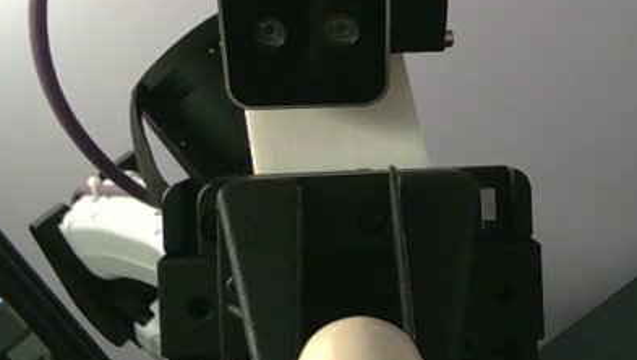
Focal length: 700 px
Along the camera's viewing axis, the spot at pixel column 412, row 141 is 0.183 m out.
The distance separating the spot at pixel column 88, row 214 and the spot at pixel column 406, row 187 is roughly 0.351 m.
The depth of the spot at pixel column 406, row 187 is 0.161 m.
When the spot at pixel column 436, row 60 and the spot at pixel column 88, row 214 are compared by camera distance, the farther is the spot at pixel column 436, row 60.
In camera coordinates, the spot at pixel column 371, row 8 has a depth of 0.174 m.
